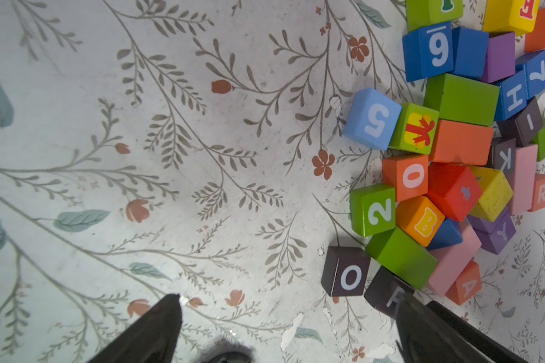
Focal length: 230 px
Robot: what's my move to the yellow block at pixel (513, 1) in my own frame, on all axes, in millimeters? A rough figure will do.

159 millimeters to the right / 121 millimeters up / 137 millimeters forward

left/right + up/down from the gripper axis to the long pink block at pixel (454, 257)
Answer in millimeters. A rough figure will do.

139 millimeters to the right / 58 millimeters down

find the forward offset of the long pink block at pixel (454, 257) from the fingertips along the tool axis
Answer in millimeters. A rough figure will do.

82 millimeters

